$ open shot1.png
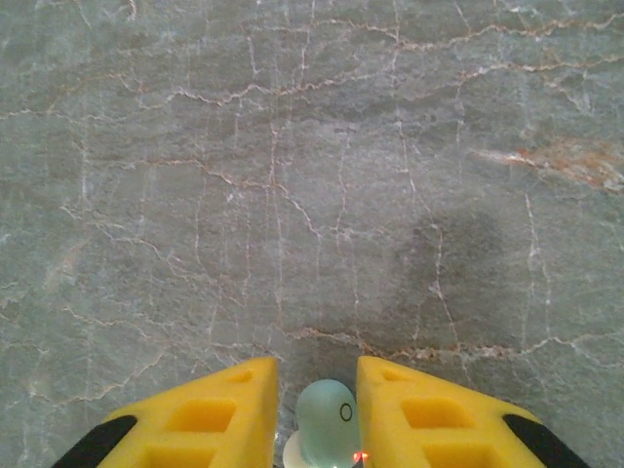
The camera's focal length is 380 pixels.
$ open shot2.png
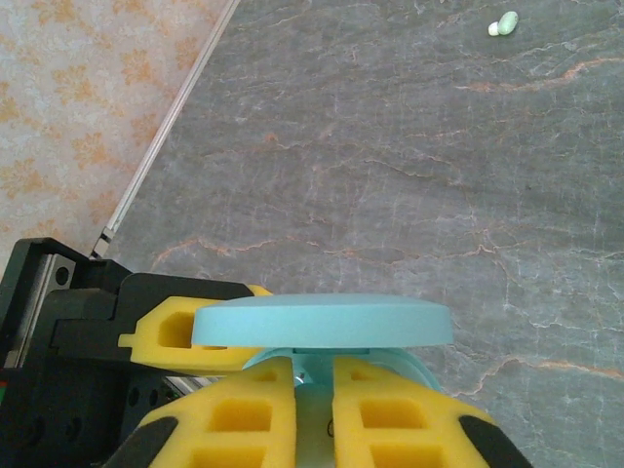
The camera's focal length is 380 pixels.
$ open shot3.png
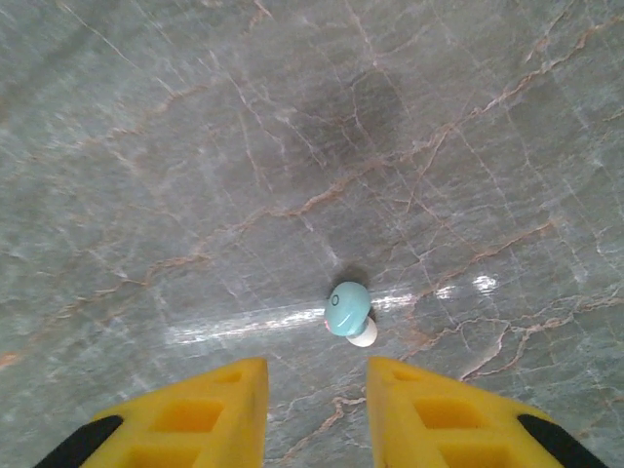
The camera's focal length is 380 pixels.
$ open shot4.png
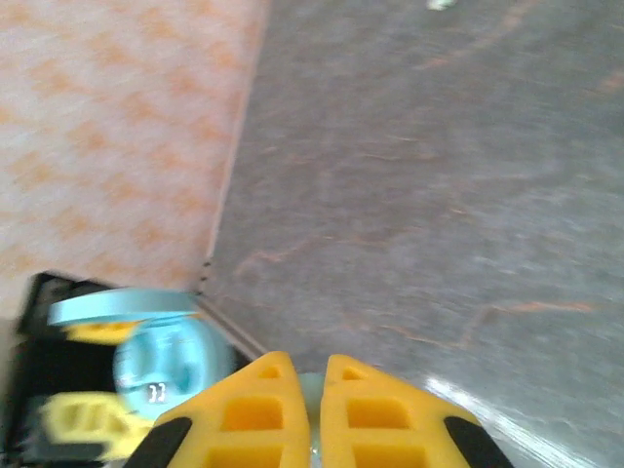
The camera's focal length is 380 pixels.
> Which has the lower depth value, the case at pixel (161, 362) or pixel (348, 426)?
pixel (348, 426)
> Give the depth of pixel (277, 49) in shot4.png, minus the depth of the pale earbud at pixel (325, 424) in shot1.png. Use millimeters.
538 mm
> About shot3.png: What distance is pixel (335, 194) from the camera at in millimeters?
140 mm
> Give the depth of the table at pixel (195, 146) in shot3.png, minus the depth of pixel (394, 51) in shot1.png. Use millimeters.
35 mm
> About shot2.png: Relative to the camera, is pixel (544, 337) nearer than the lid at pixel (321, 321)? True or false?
false
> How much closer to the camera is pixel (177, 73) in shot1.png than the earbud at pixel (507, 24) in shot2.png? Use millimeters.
241 mm
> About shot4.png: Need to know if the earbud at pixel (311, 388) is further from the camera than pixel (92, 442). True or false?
false
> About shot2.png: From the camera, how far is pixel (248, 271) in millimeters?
431 mm
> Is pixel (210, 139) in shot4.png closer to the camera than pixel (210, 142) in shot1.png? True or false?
false
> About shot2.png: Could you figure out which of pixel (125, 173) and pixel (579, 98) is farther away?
pixel (125, 173)
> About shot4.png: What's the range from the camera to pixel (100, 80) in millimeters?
610 mm
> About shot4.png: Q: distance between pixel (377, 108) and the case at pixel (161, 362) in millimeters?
379 mm
